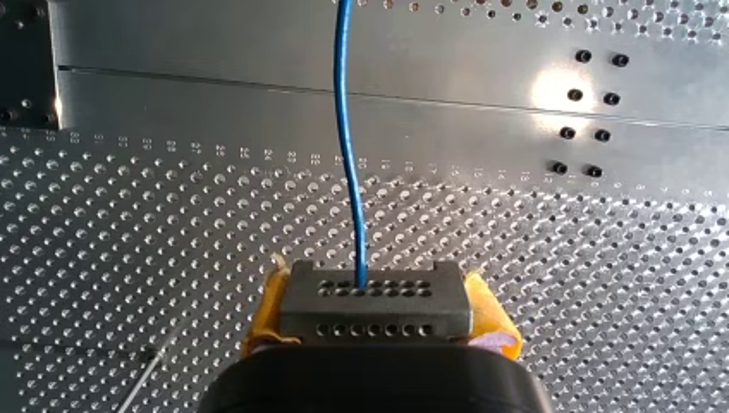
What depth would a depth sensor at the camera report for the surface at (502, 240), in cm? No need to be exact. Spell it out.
Forty-six centimetres.

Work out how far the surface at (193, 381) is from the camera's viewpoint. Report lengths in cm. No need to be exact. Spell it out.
Fifty centimetres.

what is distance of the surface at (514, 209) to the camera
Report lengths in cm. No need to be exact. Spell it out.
Forty-five centimetres.

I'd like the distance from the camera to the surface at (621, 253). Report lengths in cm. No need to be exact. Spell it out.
Forty-seven centimetres.

